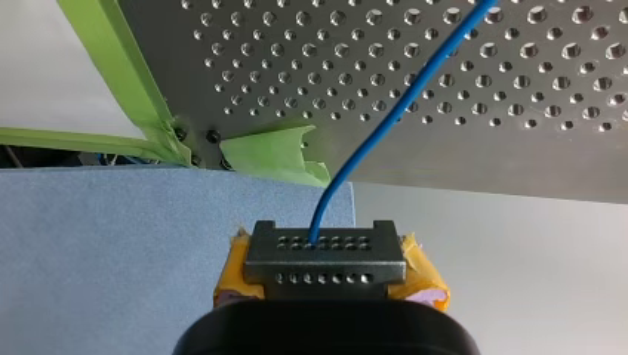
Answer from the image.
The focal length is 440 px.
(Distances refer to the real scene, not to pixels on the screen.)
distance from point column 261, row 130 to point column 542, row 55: 0.19 m
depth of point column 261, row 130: 0.33 m
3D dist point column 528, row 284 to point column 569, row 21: 0.33 m
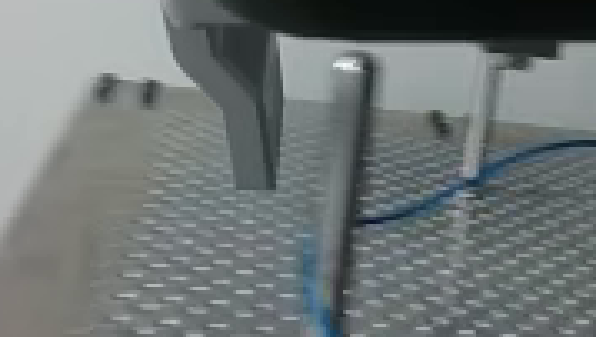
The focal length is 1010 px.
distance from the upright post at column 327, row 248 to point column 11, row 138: 1.04 m
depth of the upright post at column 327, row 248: 0.28 m
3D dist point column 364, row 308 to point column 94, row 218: 0.15 m
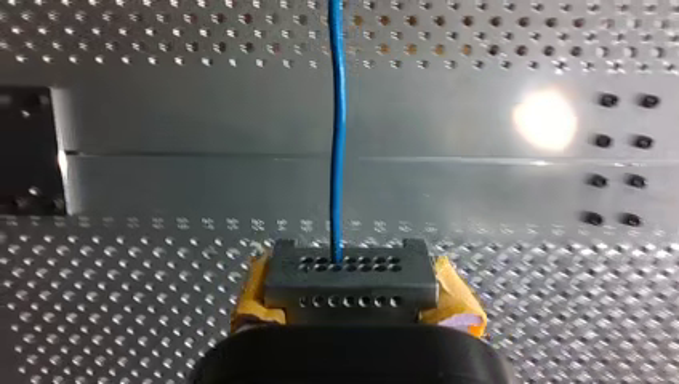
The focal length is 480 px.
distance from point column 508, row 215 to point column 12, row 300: 0.42 m
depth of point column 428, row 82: 0.36 m
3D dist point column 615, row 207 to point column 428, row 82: 0.18 m
